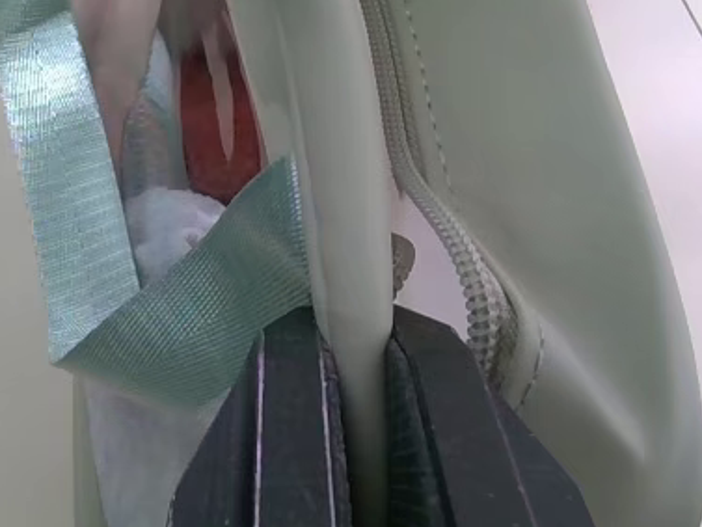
- what is distance of the spot at [656, 516] to the camera
Report lengths in inches.
= 3.9
- Give me the direct distance from the spot at [656, 516] to the spot at [285, 365]. Report lengths in inches.
= 2.3
- Please report the distance between the lens and the spot at [95, 369]. Report lengths in inches.
= 4.4
